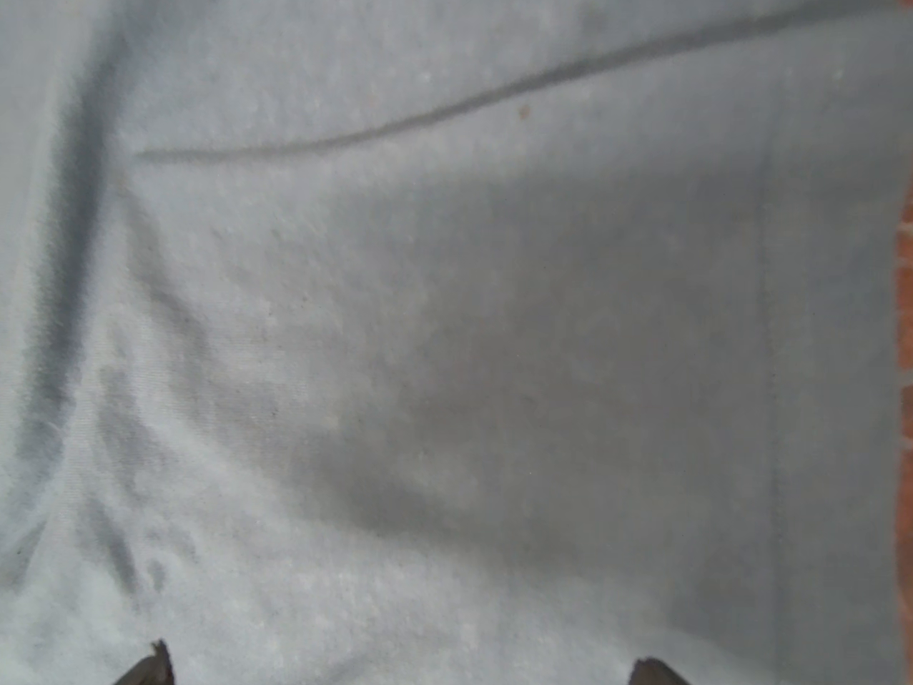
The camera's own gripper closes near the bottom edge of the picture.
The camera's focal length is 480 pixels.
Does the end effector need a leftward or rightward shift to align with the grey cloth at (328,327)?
Left
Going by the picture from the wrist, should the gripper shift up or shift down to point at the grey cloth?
Up
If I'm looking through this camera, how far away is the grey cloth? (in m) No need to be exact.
0.13 m
